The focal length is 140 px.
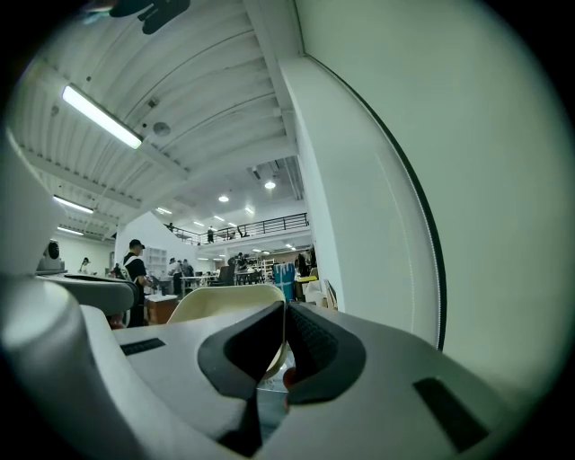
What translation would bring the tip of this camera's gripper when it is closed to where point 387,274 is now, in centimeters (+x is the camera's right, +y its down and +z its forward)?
(21.5, 3.5, 13.2)

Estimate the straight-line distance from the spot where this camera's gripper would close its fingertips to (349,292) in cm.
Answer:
20.2

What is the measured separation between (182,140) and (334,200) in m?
2.285

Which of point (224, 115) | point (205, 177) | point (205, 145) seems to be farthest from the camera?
point (205, 177)

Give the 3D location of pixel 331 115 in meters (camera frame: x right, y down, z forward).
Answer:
(0.143, -0.389, 0.357)

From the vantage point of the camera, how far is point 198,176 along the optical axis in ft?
6.392

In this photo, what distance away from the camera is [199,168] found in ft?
6.382

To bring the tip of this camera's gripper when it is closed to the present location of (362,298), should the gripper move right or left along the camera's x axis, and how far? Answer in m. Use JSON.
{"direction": "right", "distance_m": 0.158}

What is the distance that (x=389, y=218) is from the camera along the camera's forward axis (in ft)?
0.858

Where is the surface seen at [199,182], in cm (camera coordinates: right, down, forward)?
(-155.8, -87.7, 207.6)

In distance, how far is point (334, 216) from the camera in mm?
286

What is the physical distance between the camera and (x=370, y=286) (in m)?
0.241

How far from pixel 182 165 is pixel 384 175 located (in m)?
2.758

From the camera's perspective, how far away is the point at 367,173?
29.3cm

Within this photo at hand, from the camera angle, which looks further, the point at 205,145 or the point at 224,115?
the point at 205,145

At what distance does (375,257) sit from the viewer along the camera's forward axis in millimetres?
251

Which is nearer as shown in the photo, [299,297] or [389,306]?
[389,306]

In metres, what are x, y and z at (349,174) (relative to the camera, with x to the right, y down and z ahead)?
(0.150, -0.141, 0.301)

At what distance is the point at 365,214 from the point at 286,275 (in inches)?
108.84

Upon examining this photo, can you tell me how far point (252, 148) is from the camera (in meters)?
1.834

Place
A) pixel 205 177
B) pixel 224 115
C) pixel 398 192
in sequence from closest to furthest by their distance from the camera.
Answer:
pixel 398 192 < pixel 224 115 < pixel 205 177

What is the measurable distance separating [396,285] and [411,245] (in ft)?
0.307

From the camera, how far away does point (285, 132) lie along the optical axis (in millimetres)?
1713

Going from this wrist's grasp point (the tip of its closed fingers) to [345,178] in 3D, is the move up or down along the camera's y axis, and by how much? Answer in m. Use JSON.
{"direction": "up", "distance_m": 0.184}

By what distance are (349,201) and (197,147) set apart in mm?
2324

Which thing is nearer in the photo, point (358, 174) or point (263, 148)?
point (358, 174)

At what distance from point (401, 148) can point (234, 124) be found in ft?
6.376
